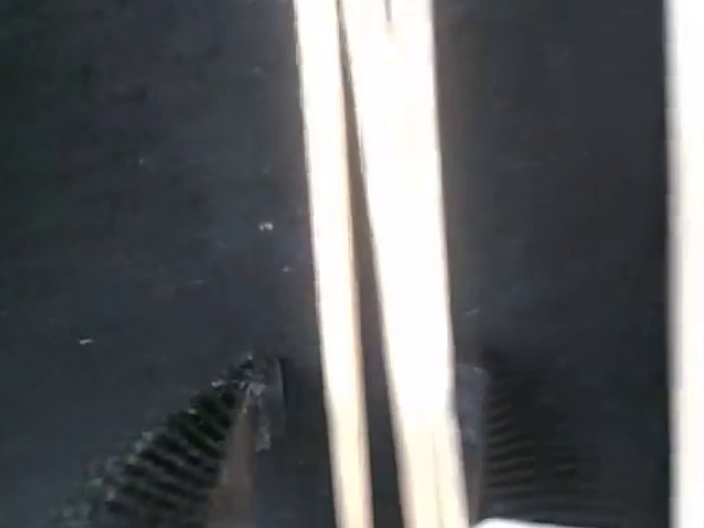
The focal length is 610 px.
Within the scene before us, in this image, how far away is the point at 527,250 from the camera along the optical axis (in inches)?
4.61

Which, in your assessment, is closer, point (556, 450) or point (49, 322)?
point (556, 450)

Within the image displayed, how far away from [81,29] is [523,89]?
0.241ft

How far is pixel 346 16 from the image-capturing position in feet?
0.328

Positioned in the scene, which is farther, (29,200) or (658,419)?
(658,419)

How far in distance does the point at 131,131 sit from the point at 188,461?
55 mm

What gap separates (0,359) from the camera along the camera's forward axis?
0.118 meters

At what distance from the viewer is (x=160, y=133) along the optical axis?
0.104 meters

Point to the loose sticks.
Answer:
(415,295)

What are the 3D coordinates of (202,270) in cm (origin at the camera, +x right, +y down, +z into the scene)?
(-2.8, 0.1, 11.4)

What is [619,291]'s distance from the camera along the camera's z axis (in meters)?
0.121

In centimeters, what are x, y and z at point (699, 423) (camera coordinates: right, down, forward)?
(7.3, 3.4, 13.2)

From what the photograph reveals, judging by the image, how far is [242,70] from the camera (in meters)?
0.101

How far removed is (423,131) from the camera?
4.24 inches

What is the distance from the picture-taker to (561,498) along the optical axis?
8.6 cm

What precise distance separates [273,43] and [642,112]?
65mm
